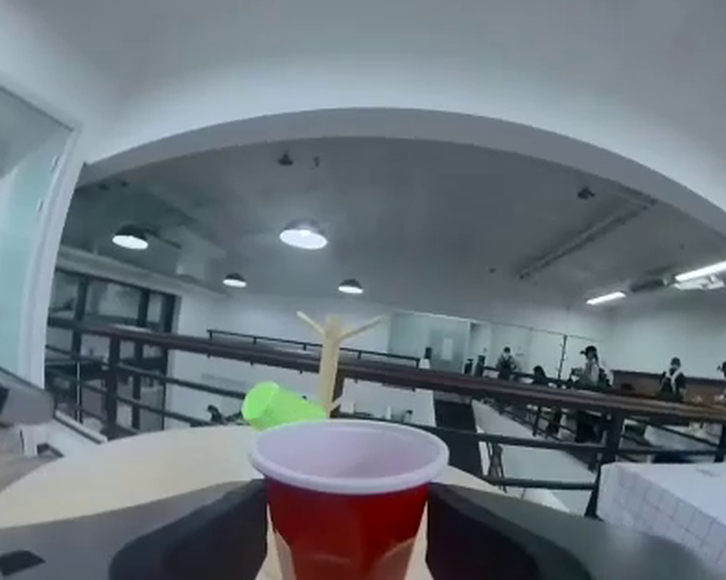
Input: How far from the camera would you say point 533,120 is? No need to be exact. Reply in plain English.
Output: It's roughly 1159 millimeters from the lens.
Input: How far is point 146,452 from me, looking through this camera? No need to be exact. Reply in plain English.
Output: Depth: 446 millimeters.
Input: i need the depth for point 113,492
No need to be exact. Reply in plain English.
Output: 278 millimeters from the camera.
Input: depth of point 205,118
No need to be exact. Reply in plain English.
Output: That's 1368 millimeters.
